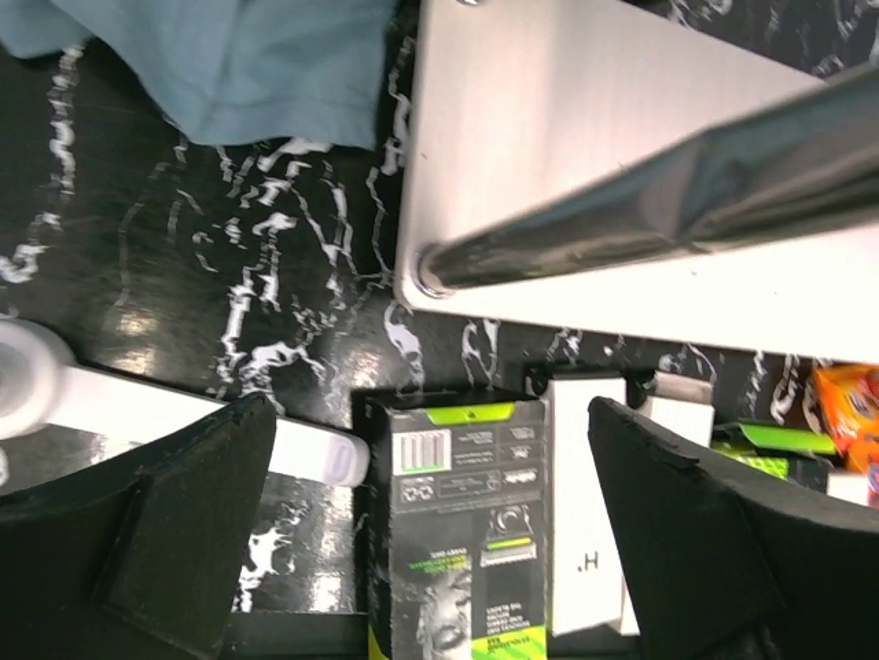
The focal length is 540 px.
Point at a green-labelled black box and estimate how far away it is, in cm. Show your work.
Position in the image: (456, 484)
Edges: (368, 525), (545, 525)
Size in the image = 545 - 368 = 177 px
Actual size ≈ 10.5 cm
Depth = focal length * actual size / size in the image = 540 * 10.5 / 177 = 32.0 cm
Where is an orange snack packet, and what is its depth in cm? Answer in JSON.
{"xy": [846, 388], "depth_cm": 45.6}
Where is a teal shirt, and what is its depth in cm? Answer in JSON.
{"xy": [242, 72], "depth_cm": 29.2}
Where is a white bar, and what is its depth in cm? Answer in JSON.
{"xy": [114, 406], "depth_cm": 26.8}
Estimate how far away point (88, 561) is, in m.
0.067
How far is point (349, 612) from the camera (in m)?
0.334
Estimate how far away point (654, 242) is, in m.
0.129
